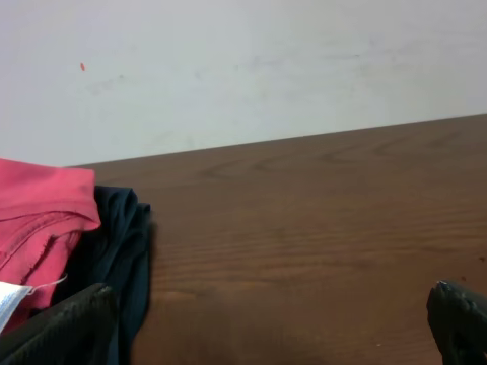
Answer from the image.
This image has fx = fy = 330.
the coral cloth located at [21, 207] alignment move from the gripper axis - Left by 19 centimeters, down by 5 centimeters.
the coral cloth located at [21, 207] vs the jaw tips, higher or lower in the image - Higher.
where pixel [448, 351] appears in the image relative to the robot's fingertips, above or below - Below.
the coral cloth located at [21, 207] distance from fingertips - 24 centimeters.
